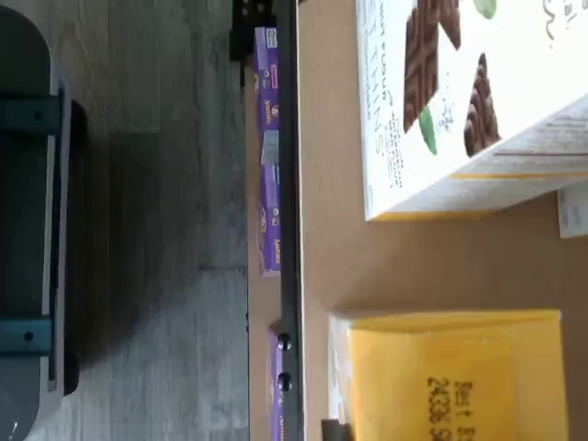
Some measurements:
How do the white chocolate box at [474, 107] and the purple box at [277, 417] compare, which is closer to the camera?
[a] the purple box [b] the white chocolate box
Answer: [b]
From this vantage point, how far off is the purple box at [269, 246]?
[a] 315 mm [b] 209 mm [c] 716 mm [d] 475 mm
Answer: [c]
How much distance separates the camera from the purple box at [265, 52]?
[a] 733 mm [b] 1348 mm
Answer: [a]
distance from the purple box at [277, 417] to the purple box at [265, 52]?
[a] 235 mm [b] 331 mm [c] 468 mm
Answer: [c]
